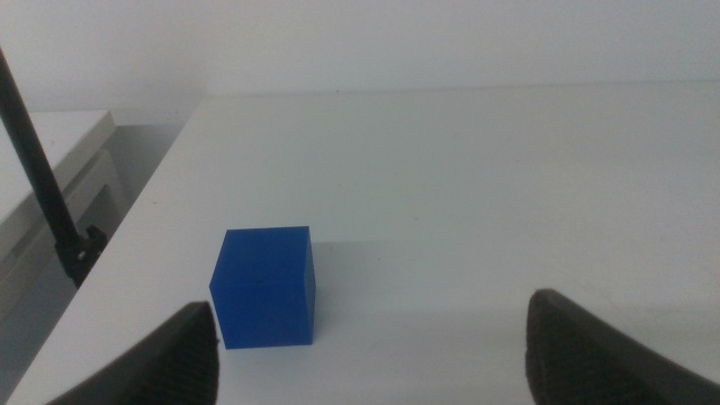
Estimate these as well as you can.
<question>How far ahead of your fingertips is the blue cube, counting only the way the gripper faces? Reply in plain English.</question>
<answer>Approximately 13.9 centimeters.</answer>
<question>Work out how far left or right the blue cube is from the claw. Reply in plain English.</question>
<answer>Roughly 5.5 centimeters left for the blue cube.</answer>
<question>Given the gripper's current pointing direction, how far ahead of the fingertips is the dark rod? Reply in plain English.</question>
<answer>Estimated 28.9 centimeters.</answer>
<question>Which way, and how far, should the hand shift sideways to be centered on the dark rod? Reply in plain English.</question>
<answer>That's 25.6 centimeters left.</answer>
